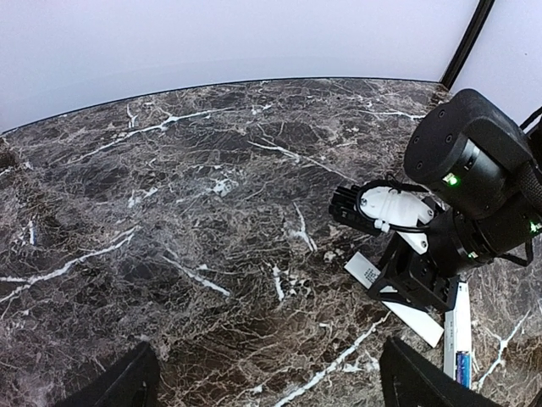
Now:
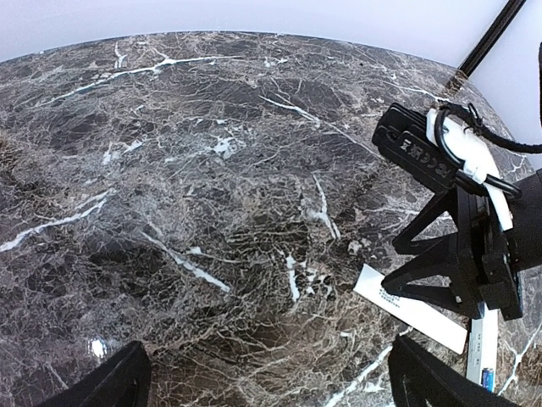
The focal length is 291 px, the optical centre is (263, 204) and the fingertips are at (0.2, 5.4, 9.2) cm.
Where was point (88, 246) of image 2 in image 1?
[122, 268]
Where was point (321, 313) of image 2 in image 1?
[302, 308]
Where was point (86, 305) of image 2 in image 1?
[123, 311]
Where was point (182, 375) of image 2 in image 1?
[196, 358]
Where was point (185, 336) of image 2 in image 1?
[197, 329]
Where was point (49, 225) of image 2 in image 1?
[90, 255]
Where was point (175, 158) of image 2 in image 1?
[184, 199]
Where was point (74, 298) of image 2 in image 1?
[113, 307]
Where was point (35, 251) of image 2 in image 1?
[80, 275]
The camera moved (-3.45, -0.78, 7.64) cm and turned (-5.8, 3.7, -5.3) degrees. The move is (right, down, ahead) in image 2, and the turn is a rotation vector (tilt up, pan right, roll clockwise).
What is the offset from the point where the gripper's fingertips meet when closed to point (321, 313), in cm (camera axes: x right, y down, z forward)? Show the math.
Match in image 1: (302, 308)
Lens distortion: small
Corrected for the turn = (302, 308) rotated by (5.8, -3.7, 5.3) degrees = (274, 278)
Disparity in x = 274 - 321 = -47 px
Pixels from centre = 274 - 263 = 11 px
Depth = (focal length * move right - pixels from centre * move ahead) / disparity = (291 * (-3.45) - 11 * 7.64) / (-47) = (-1003.95 - 84.04) / (-47) = -1087.99 / (-47) = 23.1 cm
Right of the camera ≈ 4.8 cm
Down from the camera ≈ 9.1 cm
Offset = (right, down, depth) - fingertips = (4.8, 9.1, 23.1) - (0.2, 5.4, 9.2) = (4.6, 3.7, 13.9) cm
Would closing now pinch that exact spot? no
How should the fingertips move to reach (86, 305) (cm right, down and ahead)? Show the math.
Match in image 1: (123, 311)
Lens distortion: significant, but it mostly cancels in the depth
Corrected for the turn = (123, 311) rotated by (5.8, -3.7, 5.3) degrees = (96, 268)
Disparity in y = 268 - 305 = -37 px
Pixels from centre = 268 - 204 = 64 px
Depth = (focal length * move down - pixels from centre * move ahead) / disparity = (291 * (-0.78) - 64 * 7.64) / (-37) = (-226.98 - 488.96) / (-37) = -715.94 / (-37) = 19.3 cm
Right of the camera ≈ -14.1 cm
Down from the camera ≈ 8.1 cm
Offset = (right, down, depth) - fingertips = (-14.1, 8.1, 19.3) - (0.2, 5.4, 9.2) = (-14.3, 2.7, 10.1) cm
Would closing now pinch that exact spot? no
